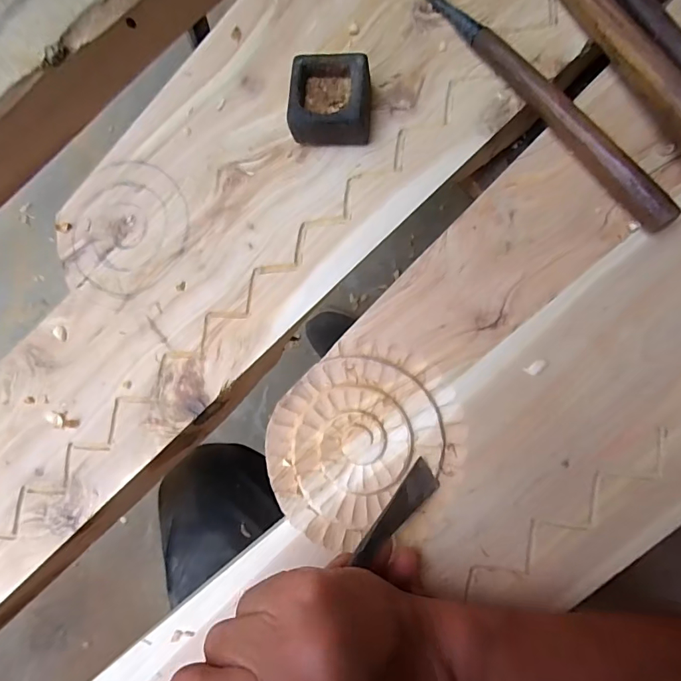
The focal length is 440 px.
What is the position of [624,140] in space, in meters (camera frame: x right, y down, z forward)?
(0.170, -0.120, 0.265)

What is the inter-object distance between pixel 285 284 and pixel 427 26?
0.195 metres

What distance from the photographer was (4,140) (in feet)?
1.106

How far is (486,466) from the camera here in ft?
0.838

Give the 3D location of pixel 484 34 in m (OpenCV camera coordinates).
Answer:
(0.088, -0.188, 0.271)

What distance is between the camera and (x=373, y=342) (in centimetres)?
27.3

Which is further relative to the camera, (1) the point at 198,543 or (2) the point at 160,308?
(1) the point at 198,543

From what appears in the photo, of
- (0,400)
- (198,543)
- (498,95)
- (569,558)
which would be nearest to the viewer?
(569,558)

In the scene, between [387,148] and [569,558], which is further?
[387,148]

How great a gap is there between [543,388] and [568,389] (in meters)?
0.013

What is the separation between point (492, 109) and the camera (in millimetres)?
276

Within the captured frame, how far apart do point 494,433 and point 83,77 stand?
1.327 ft

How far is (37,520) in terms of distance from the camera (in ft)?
0.968

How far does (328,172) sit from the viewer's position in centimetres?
29.0

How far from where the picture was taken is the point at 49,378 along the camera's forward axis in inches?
12.08

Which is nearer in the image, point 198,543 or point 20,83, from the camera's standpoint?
point 20,83

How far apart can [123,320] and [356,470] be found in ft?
0.613

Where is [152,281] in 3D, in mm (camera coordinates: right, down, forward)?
(-129, -40, 303)

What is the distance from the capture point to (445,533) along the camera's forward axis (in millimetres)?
256

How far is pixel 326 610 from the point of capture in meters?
0.165

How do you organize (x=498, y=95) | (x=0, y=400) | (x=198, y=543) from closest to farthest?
1. (x=498, y=95)
2. (x=0, y=400)
3. (x=198, y=543)

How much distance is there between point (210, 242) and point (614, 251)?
252 millimetres

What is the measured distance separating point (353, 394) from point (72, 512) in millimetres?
204
